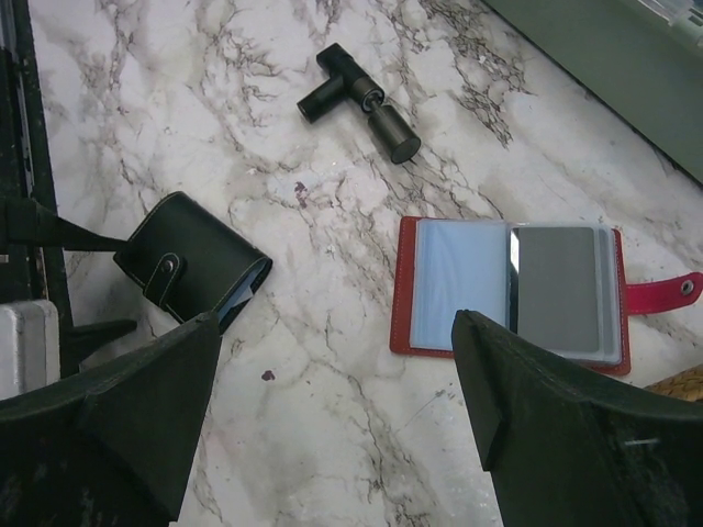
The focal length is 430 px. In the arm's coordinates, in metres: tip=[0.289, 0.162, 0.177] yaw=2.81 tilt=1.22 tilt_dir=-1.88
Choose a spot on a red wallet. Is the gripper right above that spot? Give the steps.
Red wallet: pixel (655, 296)
Spot straight below the gripper: (369, 373)
Gap right in the image ≈ 0.191 m
Gap up in the image ≈ 0.041 m
Image right, in the arm's axes = (cos(yaw), sin(yaw)) = (cos(2.81), sin(2.81)) = (-0.946, 0.326)
Image up, in the arm's axes = (-sin(yaw), cos(yaw)) = (-0.326, -0.946)
Move = gap right × image right + gap up × image up = 0.191 × (-0.946, 0.326) + 0.041 × (-0.326, -0.946) = (-0.194, 0.023) m
New position = tip + move = (0.289, 0.162) + (-0.194, 0.023) = (0.095, 0.185) m
Length of the move = √((-0.194)² + 0.023²) = 0.195 m
Lined up (within 0.02 m)? 0.195 ≥ 0.02, so no
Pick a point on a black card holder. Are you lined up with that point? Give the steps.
Black card holder: pixel (189, 262)
Spot straight below the gripper: (369, 373)
Gap right in the image ≈ -0.131 m
Gap up in the image ≈ 0.081 m
Image right, in the arm's axes = (cos(yaw), sin(yaw)) = (cos(2.81), sin(2.81)) = (-0.946, 0.326)
Image up, in the arm's axes = (-sin(yaw), cos(yaw)) = (-0.326, -0.946)
Move = gap right × image right + gap up × image up = -0.131 × (-0.946, 0.326) + 0.081 × (-0.326, -0.946) = (0.098, -0.119) m
New position = tip + move = (0.289, 0.162) + (0.098, -0.119) = (0.387, 0.043) m
Length of the move = √(0.098² + (-0.119)²) = 0.154 m
Lined up (within 0.02 m)? 0.154 ≥ 0.02, so no
